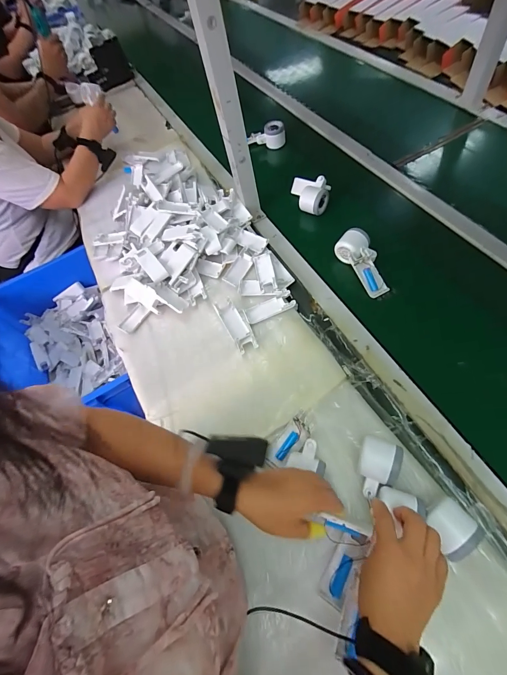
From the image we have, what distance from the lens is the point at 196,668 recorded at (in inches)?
8.77

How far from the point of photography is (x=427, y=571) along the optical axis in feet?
1.062

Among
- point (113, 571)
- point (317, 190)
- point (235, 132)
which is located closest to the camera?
point (113, 571)

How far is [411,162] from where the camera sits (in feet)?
2.811

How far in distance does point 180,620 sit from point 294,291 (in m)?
0.545

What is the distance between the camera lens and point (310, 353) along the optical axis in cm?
57.7

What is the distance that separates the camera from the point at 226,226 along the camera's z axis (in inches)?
29.19

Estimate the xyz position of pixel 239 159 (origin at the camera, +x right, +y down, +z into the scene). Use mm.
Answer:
(-31, -394, 695)

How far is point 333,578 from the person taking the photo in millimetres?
421

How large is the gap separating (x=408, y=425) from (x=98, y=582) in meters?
0.459

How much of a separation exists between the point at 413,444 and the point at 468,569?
0.160m

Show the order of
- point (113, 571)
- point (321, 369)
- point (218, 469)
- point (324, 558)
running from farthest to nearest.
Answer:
point (321, 369) > point (324, 558) > point (218, 469) > point (113, 571)

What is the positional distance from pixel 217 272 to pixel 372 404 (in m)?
0.428

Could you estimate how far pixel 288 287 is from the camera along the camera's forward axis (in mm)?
664

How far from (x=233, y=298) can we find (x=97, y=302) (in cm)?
57.5

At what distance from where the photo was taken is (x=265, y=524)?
351 mm

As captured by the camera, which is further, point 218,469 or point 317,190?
point 317,190

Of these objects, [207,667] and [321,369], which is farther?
[321,369]

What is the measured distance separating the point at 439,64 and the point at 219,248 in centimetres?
95.0

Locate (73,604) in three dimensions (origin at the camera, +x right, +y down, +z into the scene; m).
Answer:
(-0.113, 0.168, 0.198)

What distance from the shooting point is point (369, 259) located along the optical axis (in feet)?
2.069

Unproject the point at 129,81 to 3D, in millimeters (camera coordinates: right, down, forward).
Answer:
(-501, -1030, 1266)

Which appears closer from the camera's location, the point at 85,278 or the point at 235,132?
the point at 235,132
